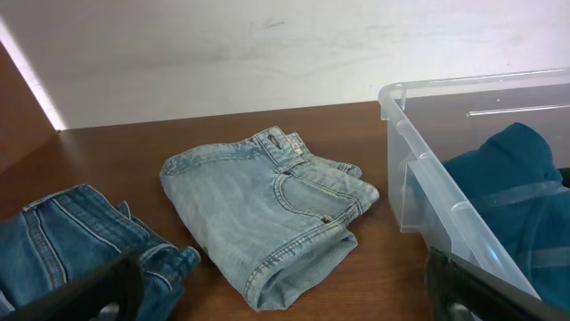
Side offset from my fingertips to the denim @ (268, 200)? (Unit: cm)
left 2.0 centimeters
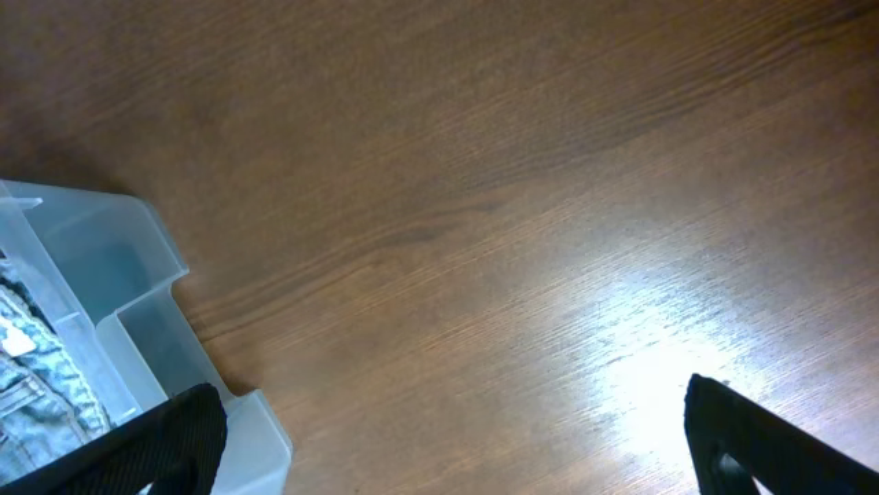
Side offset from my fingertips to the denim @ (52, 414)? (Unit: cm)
left 20.7 centimeters
